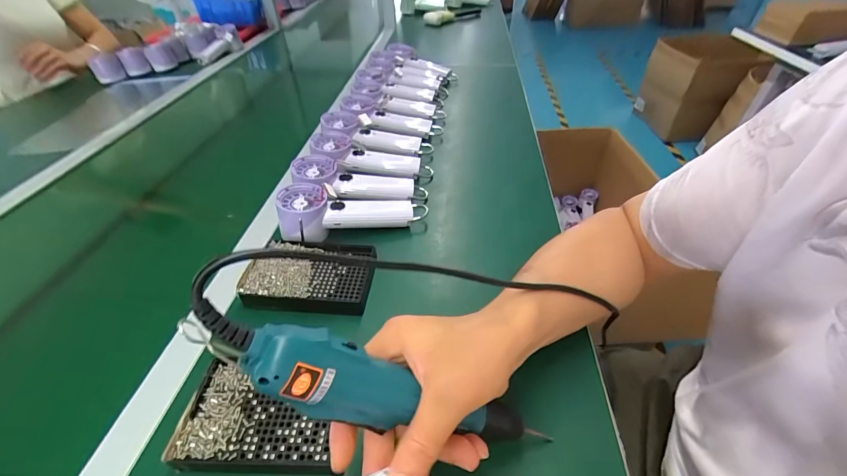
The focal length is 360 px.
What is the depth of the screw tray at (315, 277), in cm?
42.2
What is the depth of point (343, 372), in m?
0.21
